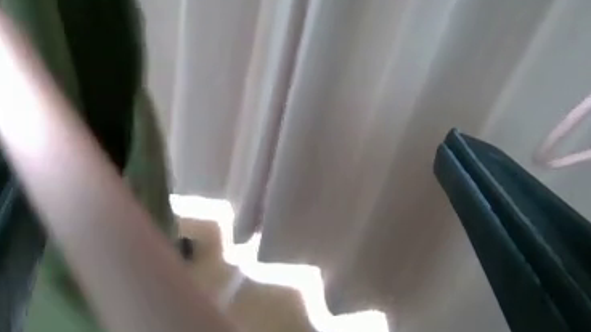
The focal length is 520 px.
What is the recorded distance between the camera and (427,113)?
663mm

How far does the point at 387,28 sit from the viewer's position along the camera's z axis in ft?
2.027

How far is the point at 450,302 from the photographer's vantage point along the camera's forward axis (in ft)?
2.779

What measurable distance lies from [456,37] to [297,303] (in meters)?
0.582

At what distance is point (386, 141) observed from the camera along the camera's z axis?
724mm

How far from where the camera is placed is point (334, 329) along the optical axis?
0.961 meters

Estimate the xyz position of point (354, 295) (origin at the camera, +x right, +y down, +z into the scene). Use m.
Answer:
(0.105, 0.239, 0.980)

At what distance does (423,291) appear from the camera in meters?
0.871

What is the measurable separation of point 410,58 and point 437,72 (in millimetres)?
35

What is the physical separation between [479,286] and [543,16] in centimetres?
42.1

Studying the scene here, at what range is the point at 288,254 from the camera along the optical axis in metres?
1.006

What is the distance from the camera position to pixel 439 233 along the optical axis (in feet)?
2.557

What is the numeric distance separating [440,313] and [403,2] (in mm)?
522

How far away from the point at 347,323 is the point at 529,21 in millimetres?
626

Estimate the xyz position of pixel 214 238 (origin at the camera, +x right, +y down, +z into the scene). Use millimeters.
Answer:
(-165, 146, 1040)

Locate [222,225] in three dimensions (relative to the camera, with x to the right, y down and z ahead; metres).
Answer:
(-0.150, 0.121, 1.051)

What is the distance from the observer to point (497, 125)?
0.624 meters
